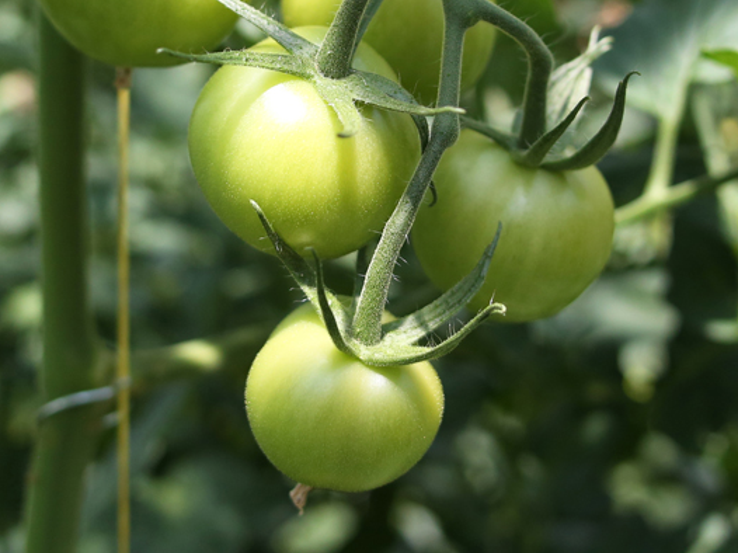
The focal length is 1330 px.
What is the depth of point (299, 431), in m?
0.273
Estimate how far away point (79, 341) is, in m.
0.378
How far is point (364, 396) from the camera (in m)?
0.272
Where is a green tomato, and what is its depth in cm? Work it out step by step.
Position in the image: (299, 157)
Edges: (190, 118), (400, 194)
Size in pixels = √((400 - 190)² + (194 - 118)²) = 223 px
Actual size ≈ 4.7 cm
Depth = focal length · actual size / size in pixels = 1330 · 4.7 / 223 = 28.0 cm
